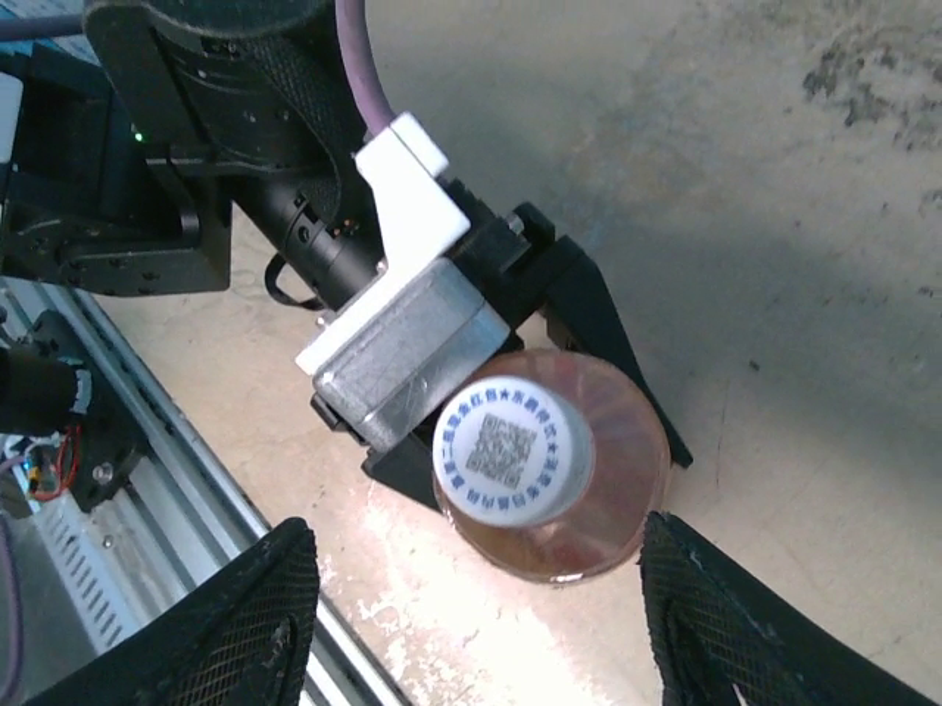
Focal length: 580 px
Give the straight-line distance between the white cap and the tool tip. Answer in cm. ~2.3 cm
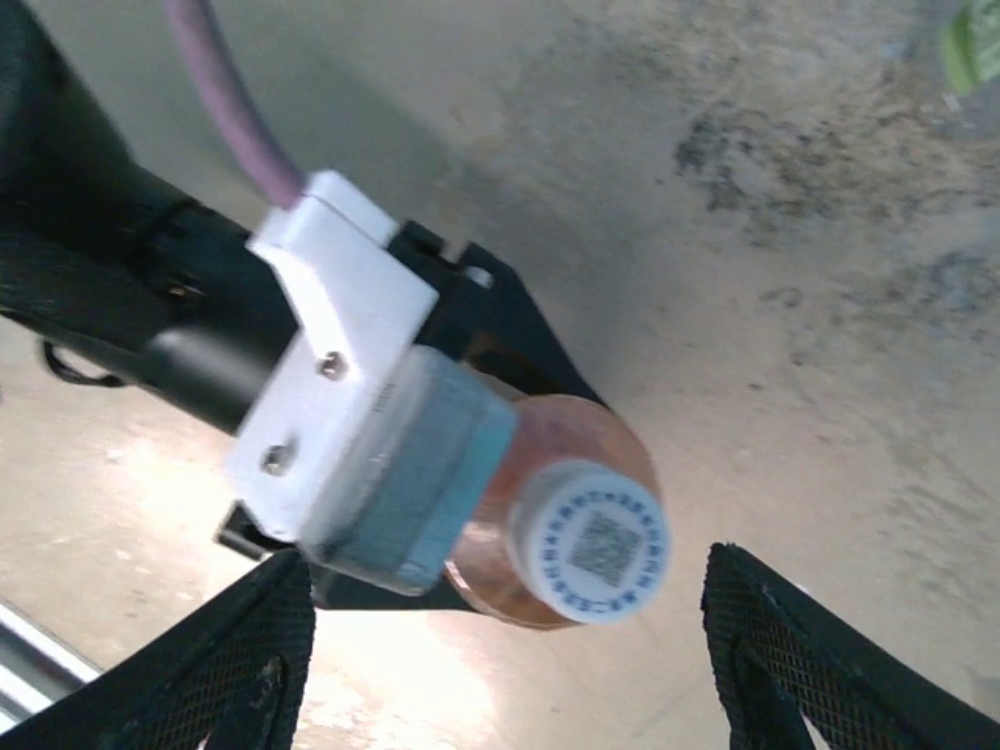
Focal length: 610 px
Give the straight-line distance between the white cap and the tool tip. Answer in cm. ~1.8 cm
